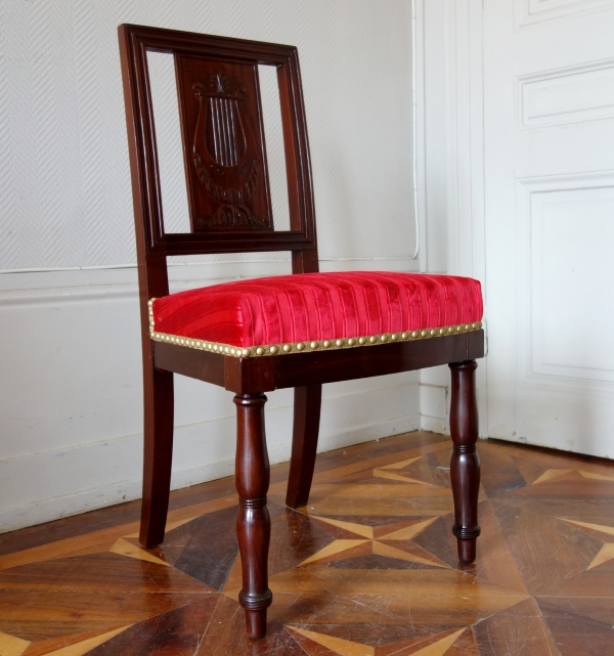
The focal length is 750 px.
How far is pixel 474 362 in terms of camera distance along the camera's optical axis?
1.30m

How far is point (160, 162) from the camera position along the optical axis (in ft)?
5.81

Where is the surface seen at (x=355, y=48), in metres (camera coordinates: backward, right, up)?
(-2.14, 0.14, 0.79)

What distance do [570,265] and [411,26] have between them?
885mm

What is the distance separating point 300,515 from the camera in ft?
5.20

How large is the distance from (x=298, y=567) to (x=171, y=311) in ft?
1.64

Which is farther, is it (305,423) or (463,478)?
(305,423)

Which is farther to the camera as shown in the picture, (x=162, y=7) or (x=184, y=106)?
(x=162, y=7)

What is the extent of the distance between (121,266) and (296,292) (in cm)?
77

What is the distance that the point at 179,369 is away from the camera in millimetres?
1214

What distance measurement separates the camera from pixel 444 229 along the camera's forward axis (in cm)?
226

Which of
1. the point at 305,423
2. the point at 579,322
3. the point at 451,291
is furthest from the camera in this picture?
the point at 579,322

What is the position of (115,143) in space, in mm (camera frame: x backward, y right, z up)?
(-1682, -428, 411)

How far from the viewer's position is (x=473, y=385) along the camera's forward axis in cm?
128

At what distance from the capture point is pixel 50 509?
1.60m

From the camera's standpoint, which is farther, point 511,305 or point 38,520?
point 511,305

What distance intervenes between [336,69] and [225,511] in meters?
1.24

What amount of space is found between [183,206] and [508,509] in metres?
1.01

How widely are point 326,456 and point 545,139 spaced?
1.03m

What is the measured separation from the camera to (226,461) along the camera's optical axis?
6.17ft

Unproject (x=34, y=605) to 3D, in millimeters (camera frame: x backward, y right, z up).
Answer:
(-1208, -437, -444)

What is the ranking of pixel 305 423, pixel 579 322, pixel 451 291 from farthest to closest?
1. pixel 579 322
2. pixel 305 423
3. pixel 451 291

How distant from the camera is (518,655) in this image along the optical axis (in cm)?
101
